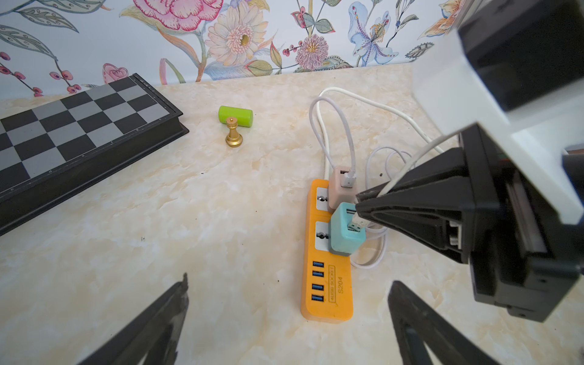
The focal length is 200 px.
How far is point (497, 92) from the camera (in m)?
0.066
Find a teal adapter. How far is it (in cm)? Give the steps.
Pixel: (347, 238)
Edges: (347, 255), (348, 203)
Size in pixels = sqrt((348 - 347)^2 + (255 - 203)^2) = 52 px
Physical size ≈ 5.4 cm
Distance from the camera = focal length * physical size / size in pixels = 200 * 5.4 / 52 = 20.8 cm
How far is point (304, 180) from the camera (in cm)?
32.9
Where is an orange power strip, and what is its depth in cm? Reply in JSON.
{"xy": [327, 286], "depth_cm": 21.1}
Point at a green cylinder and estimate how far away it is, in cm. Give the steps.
Pixel: (244, 114)
Edges: (218, 113), (252, 119)
Size in pixels = sqrt((252 - 218)^2 + (119 - 113)^2) = 35 px
Physical size ≈ 6.1 cm
Distance from the camera = focal length * physical size / size in pixels = 200 * 6.1 / 35 = 34.9 cm
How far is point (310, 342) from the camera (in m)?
0.211
